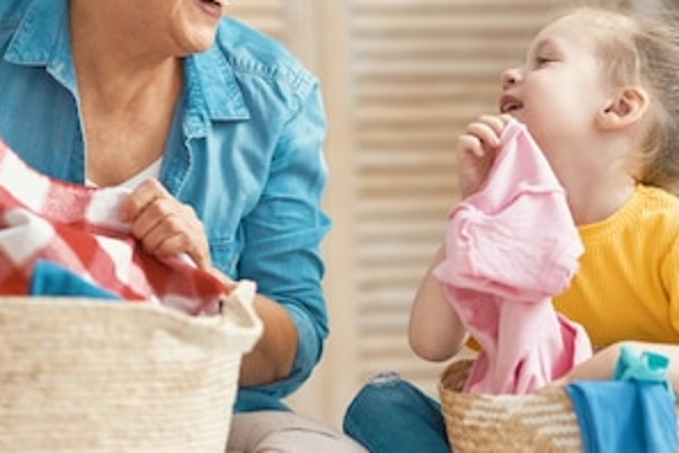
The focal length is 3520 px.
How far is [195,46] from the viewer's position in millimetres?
3268

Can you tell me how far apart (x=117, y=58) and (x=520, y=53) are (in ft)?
5.94

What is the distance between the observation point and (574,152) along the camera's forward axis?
335cm

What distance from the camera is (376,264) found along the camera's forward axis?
501 cm

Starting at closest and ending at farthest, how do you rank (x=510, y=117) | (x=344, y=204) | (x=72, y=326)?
(x=72, y=326)
(x=510, y=117)
(x=344, y=204)

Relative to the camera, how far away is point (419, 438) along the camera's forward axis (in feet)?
10.8

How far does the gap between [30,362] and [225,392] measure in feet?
0.76

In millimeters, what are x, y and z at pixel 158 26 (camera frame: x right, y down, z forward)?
(-168, -186, 3276)

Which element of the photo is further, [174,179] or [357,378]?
[357,378]

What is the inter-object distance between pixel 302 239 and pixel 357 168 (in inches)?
62.8

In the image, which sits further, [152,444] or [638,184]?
[638,184]

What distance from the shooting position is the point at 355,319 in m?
5.00

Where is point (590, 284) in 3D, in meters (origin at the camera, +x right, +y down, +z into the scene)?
(0.24, 0.06, 3.34)

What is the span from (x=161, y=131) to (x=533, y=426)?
56cm

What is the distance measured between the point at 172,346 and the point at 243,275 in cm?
61

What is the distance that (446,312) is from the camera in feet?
10.6

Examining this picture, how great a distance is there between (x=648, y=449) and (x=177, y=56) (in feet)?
2.11

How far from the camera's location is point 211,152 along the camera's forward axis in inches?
132

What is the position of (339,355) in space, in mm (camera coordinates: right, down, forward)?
(0, 183, 4997)

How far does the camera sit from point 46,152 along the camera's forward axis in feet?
11.0

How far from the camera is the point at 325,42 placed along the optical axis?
497 centimetres

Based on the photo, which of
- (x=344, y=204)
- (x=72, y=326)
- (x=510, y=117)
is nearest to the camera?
(x=72, y=326)
